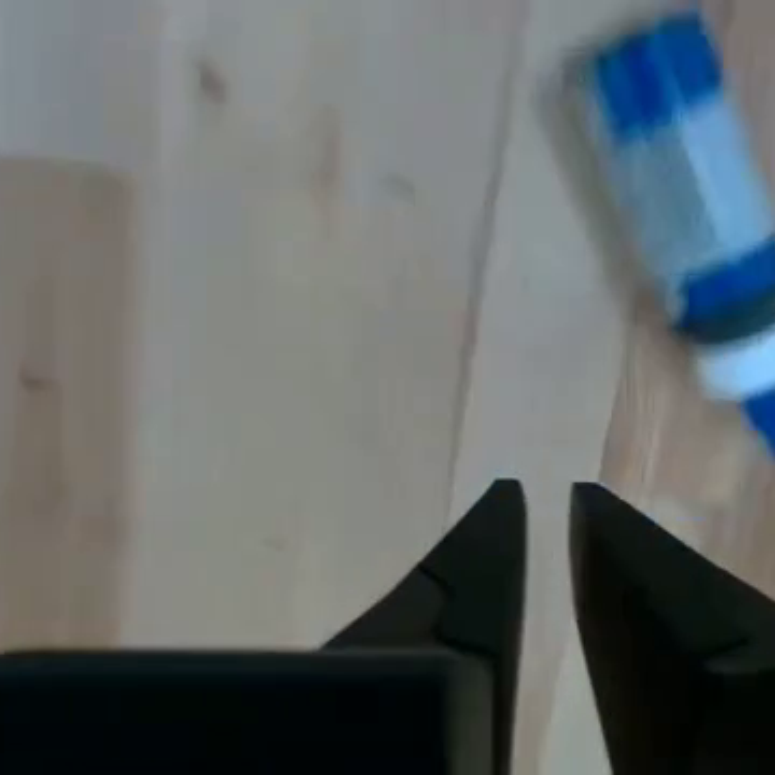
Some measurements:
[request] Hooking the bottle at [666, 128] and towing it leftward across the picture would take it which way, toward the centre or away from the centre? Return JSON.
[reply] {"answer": "toward the centre"}
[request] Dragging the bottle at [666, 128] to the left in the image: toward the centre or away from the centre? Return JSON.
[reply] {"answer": "toward the centre"}
